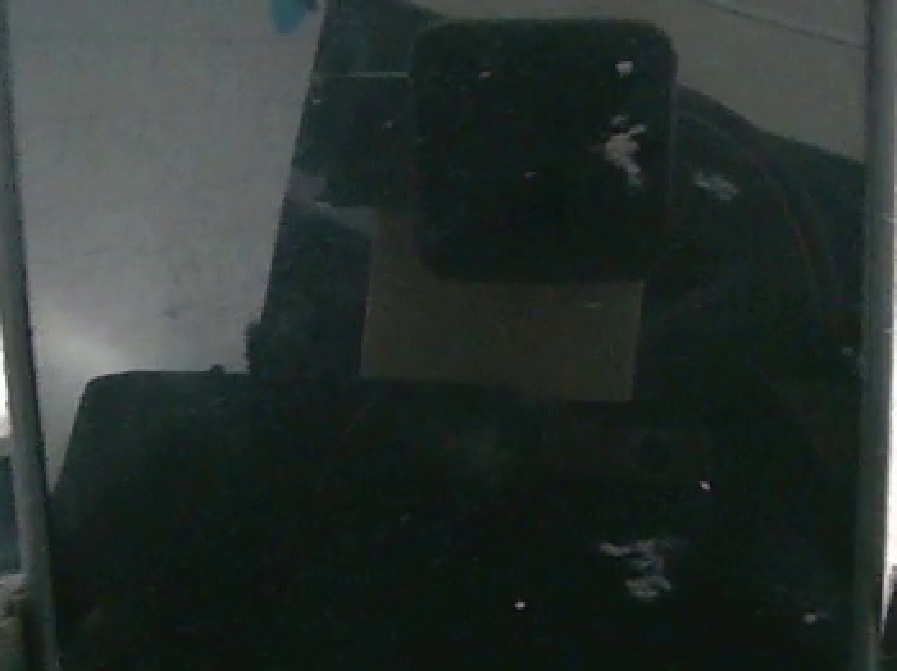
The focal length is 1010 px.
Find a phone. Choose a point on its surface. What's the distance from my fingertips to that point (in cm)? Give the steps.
Where the fingertips would meet: at (467, 627), depth ≈ 9.6 cm
Phone: at (442, 116), depth ≈ 8.0 cm
Ahead = object depth - fingertip depth = 8.0 - 9.6 = -1.6 cm
Right of the fingertips ≈ -0.2 cm
Down from the fingertips ≈ -4.6 cm
Distance = sqrt(ahead^2 + right^2 + down^2) = sqrt((-1.6)^2 + (-0.2)^2 + (-4.6)^2) = 4.9 cm
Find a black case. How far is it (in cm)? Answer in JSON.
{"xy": [870, 621], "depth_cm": 8.5}
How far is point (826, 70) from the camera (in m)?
0.079
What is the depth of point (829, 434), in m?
0.083
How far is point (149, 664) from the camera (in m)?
0.087
